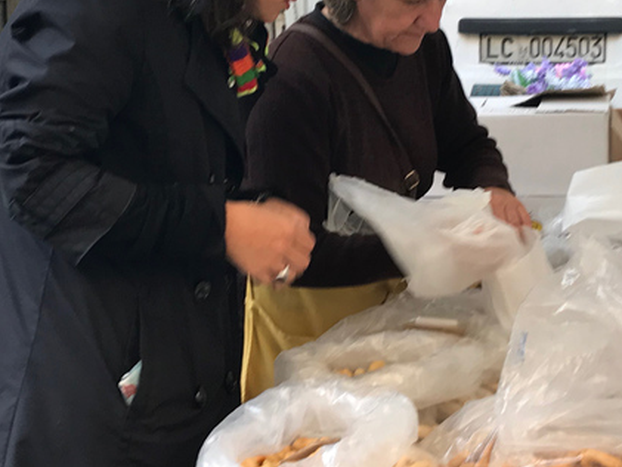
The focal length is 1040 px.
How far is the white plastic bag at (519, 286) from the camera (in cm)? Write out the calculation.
Opposite edges: (541, 238), (491, 311)
Actual size ≈ 14.2 cm
Size in the image = √((541 - 491)² + (311 - 238)²) = 88 px
Distance from the camera = focal length · actual size / size in the image = 1040 · 14.2 / 88 = 167.8 cm
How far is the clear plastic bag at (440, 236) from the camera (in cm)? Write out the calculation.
Opposite edges: (331, 177), (525, 251)
Actual size ≈ 33.7 cm
Size in the image = √((525 - 331)² + (251 - 177)²) = 208 px
Distance from the camera = focal length · actual size / size in the image = 1040 · 33.7 / 208 = 168.5 cm
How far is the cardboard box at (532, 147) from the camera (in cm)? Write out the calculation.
Opposite edges: (472, 100), (610, 101)
Actual size ≈ 36.1 cm
Size in the image = √((610 - 472)² + (101 - 100)²) = 138 px
Distance from the camera = focal length · actual size / size in the image = 1040 · 36.1 / 138 = 272.1 cm
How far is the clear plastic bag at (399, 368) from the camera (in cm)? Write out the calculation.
Opposite edges: (296, 348), (496, 382)
Actual size ≈ 30.1 cm
Size in the image = √((496 - 296)² + (382 - 348)²) = 203 px
Distance from the camera = focal length · actual size / size in the image = 1040 · 30.1 / 203 = 154.2 cm
